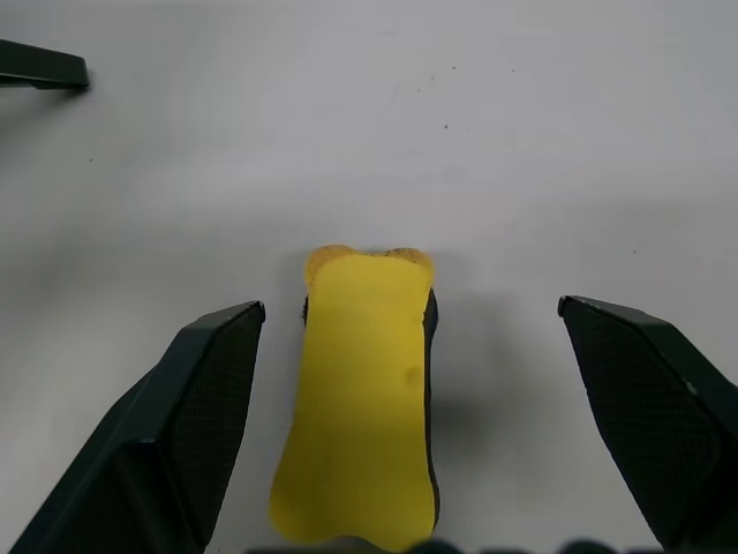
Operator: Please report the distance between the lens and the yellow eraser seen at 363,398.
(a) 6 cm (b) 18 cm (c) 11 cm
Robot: (c) 11 cm
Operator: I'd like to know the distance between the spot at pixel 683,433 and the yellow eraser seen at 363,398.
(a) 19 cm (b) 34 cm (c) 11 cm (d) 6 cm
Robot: (d) 6 cm
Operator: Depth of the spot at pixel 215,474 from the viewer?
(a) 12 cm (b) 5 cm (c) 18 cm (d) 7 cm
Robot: (d) 7 cm
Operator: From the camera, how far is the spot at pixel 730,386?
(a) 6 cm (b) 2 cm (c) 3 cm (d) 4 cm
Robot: (a) 6 cm
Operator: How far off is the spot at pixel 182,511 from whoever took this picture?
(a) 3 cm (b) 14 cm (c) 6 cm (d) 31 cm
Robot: (c) 6 cm
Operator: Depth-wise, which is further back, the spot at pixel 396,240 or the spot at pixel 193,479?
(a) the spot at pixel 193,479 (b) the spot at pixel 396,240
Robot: (b) the spot at pixel 396,240
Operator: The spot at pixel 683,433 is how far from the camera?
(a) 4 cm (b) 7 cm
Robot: (b) 7 cm
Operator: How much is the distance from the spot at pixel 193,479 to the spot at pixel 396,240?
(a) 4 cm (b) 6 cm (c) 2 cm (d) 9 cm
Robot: (d) 9 cm
